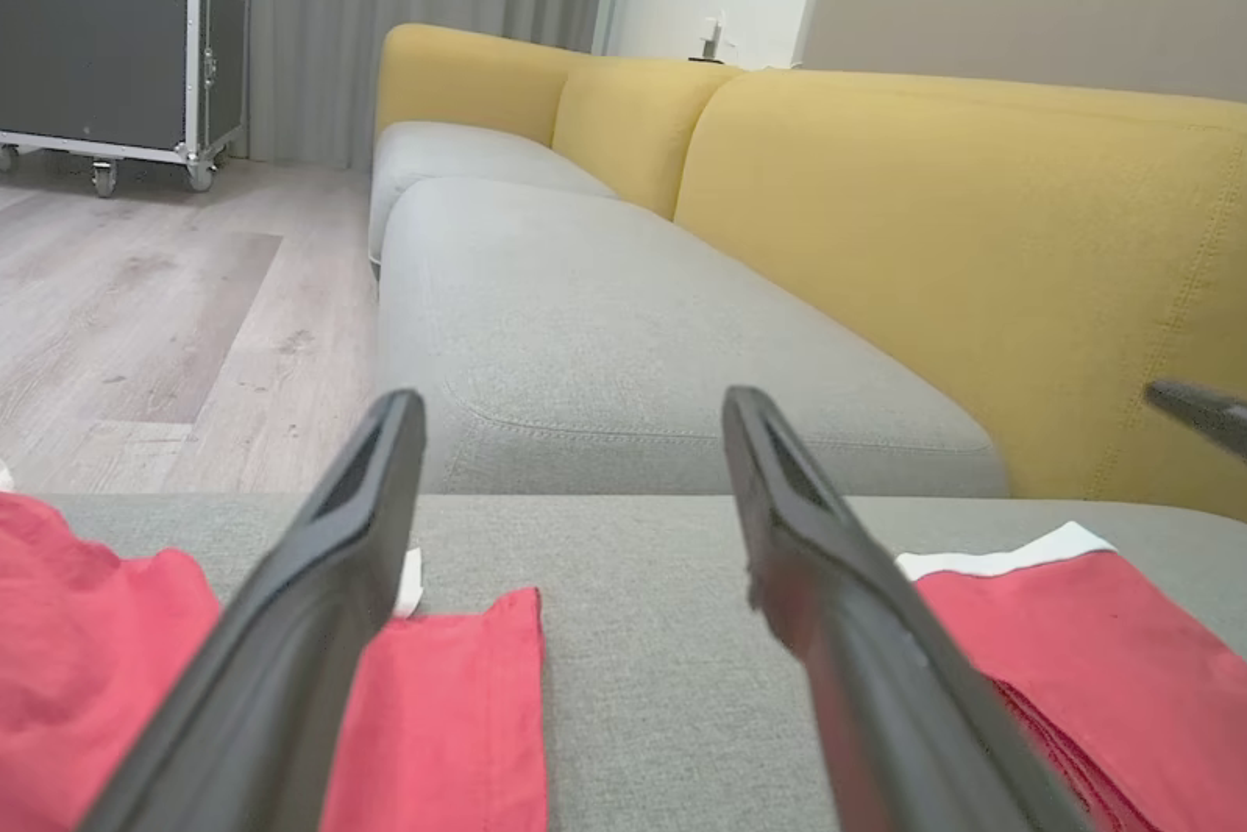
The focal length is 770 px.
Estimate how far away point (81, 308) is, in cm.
145.6
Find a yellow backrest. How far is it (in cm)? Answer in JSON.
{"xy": [1077, 242], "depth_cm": 72.6}
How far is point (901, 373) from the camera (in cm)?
83.1
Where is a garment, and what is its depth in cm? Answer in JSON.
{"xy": [1236, 792], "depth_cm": 22.7}
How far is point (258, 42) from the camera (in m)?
3.14
